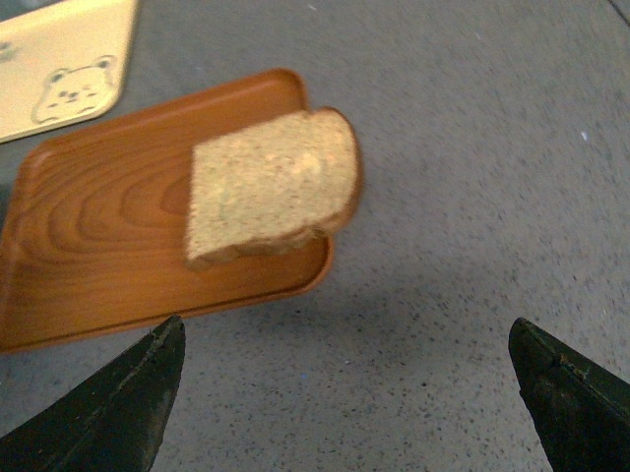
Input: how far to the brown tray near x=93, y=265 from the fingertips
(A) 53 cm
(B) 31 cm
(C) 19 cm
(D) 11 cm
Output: B
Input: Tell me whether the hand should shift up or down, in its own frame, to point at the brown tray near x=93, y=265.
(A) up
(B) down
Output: B
